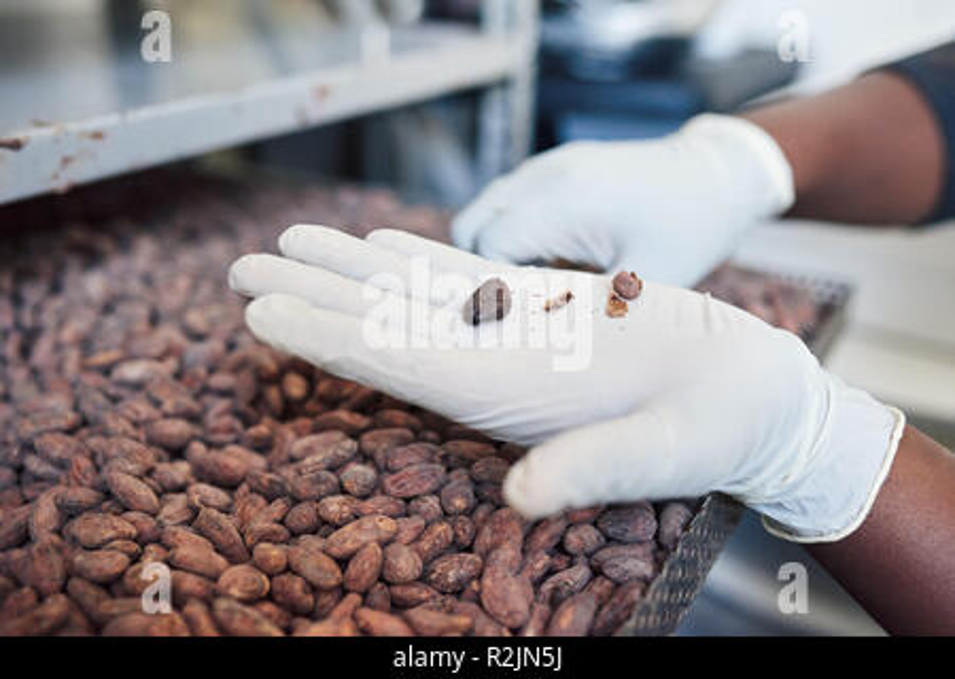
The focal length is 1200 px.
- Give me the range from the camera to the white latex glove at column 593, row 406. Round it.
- 38 cm
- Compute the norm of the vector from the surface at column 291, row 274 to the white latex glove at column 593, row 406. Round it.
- 11 cm
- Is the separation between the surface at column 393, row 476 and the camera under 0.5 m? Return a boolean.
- True
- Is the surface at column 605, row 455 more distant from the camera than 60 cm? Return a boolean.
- False
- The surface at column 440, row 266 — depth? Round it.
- 42 cm
